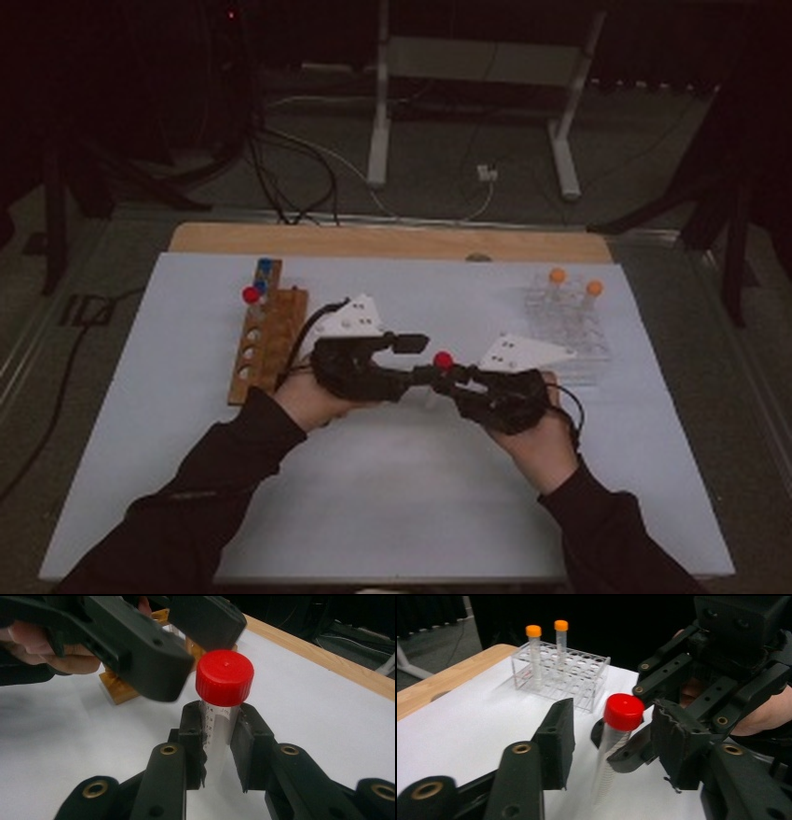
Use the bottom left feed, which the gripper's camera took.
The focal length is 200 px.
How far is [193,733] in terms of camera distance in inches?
2.87

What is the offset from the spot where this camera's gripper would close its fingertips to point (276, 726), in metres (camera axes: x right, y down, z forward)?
(0.095, 0.018, 0.154)

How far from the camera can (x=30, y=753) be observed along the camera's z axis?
0.24 m

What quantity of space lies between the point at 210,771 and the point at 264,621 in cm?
155.6

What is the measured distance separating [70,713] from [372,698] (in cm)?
44.1

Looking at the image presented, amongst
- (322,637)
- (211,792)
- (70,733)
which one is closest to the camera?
(211,792)

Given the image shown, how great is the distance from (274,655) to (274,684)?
8.7cm

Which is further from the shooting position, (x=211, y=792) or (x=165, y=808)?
(x=211, y=792)

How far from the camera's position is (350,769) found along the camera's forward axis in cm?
22.4

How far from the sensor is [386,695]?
0.34m

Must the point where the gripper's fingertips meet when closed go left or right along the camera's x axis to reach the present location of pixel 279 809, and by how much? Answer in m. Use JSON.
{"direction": "right", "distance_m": 0.018}

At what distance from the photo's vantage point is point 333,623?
5.901 feet

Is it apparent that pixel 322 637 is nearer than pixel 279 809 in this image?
No

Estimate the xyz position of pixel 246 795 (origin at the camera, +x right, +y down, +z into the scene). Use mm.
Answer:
(50, 89, 206)

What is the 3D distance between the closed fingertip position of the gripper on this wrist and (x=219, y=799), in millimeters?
125

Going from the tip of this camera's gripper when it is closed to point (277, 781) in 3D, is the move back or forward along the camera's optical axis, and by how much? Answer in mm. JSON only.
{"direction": "back", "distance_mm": 43}

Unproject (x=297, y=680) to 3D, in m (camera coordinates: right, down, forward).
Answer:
(0.165, -0.045, 0.331)

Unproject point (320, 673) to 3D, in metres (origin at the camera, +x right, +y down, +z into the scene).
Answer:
(0.210, -0.059, 0.344)

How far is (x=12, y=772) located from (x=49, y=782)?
0.05m

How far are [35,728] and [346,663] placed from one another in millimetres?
539

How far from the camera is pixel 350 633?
1.72 metres

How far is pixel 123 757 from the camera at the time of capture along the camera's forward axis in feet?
0.77

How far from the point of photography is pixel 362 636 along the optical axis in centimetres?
167.3

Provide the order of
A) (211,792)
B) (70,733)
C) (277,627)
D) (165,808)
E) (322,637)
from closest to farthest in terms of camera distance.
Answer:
(165,808), (211,792), (70,733), (277,627), (322,637)

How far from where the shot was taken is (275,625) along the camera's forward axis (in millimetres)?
1432

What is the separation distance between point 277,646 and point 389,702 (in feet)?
0.65

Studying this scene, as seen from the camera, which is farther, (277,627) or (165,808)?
(277,627)
